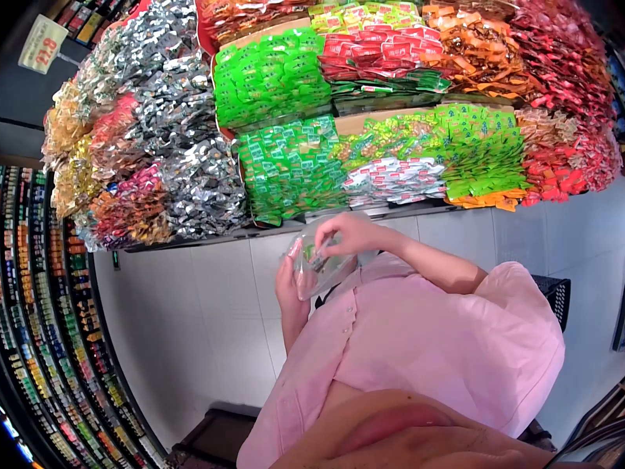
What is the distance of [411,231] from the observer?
1.676 meters

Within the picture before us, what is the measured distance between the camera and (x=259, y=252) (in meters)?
1.916

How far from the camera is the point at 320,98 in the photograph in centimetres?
51.2

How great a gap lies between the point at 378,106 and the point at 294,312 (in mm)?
569

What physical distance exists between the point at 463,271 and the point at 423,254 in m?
0.088

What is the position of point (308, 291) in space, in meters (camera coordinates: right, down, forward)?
(-0.009, 0.115, 0.475)

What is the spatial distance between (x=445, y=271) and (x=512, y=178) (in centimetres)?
46.2

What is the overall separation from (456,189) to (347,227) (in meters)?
0.392

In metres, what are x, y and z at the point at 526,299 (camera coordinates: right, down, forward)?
(0.234, 0.070, 0.177)

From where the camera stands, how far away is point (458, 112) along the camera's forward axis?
53.6 cm

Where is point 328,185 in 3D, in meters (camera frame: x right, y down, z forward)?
(0.043, -0.136, 0.663)

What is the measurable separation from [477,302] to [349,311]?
0.717 feet

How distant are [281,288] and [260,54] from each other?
1.795 feet

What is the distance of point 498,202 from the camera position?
23.40 inches

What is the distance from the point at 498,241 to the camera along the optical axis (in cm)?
151.9

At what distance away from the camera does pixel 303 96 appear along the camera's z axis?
1.671 feet

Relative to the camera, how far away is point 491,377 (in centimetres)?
13.0

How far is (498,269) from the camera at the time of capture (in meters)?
0.297
